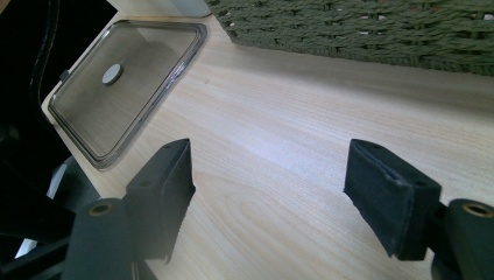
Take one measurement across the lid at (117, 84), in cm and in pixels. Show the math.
Physical span ≈ 20.3 cm
Opposite edges: (73, 140), (168, 23)
Apparent span = √((168 - 73)² + (140 - 23)²) = 151 px
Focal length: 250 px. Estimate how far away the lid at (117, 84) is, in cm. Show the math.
Depth = focal length × physical span / apparent span = 250 × 20.3 / 151 = 33.6 cm
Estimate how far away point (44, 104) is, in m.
0.461
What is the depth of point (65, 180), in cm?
134.8
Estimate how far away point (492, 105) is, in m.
0.123
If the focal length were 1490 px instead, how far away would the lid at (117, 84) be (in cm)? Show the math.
Depth = focal length × physical span / apparent span = 1490 × 20.3 / 151 = 200.3 cm
